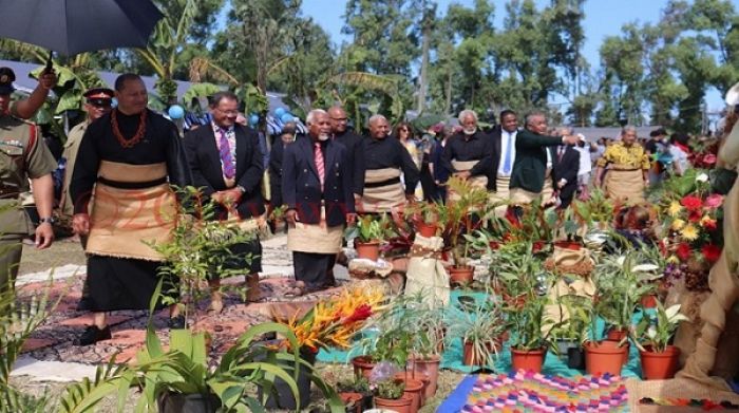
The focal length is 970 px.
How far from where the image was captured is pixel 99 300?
6.74 metres

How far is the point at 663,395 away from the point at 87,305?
417 centimetres

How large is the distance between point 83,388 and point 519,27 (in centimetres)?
5969

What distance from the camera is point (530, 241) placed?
24.3 feet

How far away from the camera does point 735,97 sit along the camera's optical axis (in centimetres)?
452

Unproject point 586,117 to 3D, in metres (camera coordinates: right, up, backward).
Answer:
(13.40, 5.48, -59.78)

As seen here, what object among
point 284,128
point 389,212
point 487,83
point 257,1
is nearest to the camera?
point 389,212

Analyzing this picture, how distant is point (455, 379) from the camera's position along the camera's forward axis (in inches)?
236

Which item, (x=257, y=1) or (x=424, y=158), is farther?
(x=257, y=1)

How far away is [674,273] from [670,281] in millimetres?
279

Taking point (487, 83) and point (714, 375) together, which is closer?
point (714, 375)

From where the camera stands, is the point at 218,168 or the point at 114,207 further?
the point at 218,168

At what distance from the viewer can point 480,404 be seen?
531cm

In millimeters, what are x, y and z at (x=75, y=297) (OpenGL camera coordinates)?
(-2685, -829, -8836)

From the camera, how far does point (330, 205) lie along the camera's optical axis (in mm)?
9172

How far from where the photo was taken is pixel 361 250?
30.4ft

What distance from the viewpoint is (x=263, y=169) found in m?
8.46

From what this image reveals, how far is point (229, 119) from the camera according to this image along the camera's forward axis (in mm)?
8148

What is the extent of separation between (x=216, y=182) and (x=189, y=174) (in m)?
1.29

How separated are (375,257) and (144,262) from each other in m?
2.79

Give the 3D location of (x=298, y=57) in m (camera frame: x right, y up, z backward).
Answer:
(-2.14, 4.47, -29.03)

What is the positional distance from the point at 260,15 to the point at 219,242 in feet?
93.0

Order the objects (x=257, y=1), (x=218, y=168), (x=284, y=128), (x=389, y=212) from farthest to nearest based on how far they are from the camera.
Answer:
1. (x=257, y=1)
2. (x=284, y=128)
3. (x=389, y=212)
4. (x=218, y=168)
